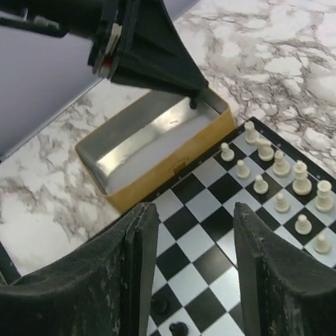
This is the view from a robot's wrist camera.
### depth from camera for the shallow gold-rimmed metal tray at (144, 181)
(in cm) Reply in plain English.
Its depth is about 42.4 cm.

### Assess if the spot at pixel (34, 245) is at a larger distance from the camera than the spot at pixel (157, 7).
Yes.

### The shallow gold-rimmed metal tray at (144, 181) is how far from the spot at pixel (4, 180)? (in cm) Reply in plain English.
Roughly 27.2 cm in a straight line.

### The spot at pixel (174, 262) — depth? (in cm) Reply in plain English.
The spot at pixel (174, 262) sits about 37.7 cm away.

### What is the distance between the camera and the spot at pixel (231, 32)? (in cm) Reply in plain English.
Approximately 59.4 cm.

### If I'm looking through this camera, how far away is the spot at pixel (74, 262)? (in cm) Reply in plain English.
It's 8.8 cm away.

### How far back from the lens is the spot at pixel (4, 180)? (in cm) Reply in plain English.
About 57.8 cm.

